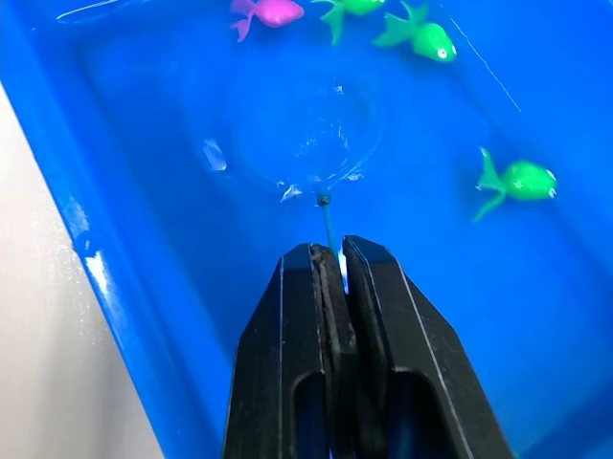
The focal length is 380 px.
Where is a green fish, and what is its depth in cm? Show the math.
Position in the image: (524, 181)
Edges: (478, 184), (556, 191)
Apparent size = √((556 - 478)² + (191 - 184)²) = 78 px
Real size ≈ 3.4 cm
Depth = focal length · real size / apparent size = 380 · 3.4 / 78 = 16.6 cm
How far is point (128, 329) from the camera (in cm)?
9.1
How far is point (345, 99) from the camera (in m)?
0.178
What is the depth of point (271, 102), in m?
0.174
